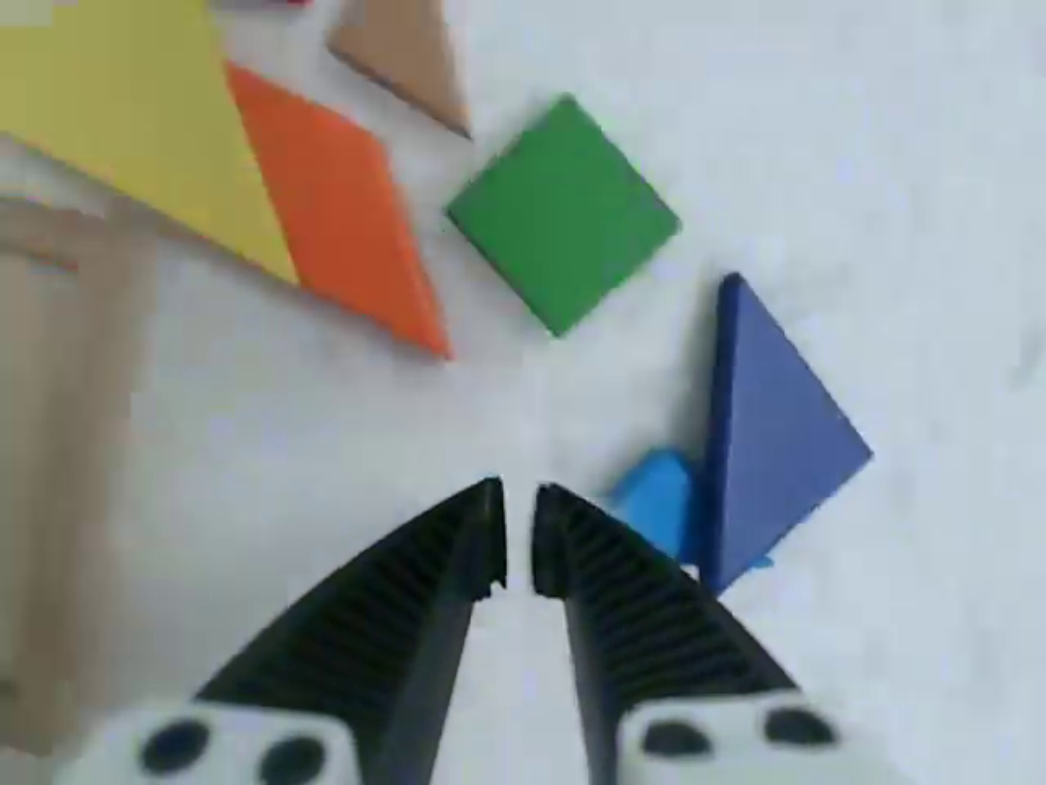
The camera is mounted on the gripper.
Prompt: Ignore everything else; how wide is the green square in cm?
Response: 3.5

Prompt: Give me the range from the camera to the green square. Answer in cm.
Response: 15.2

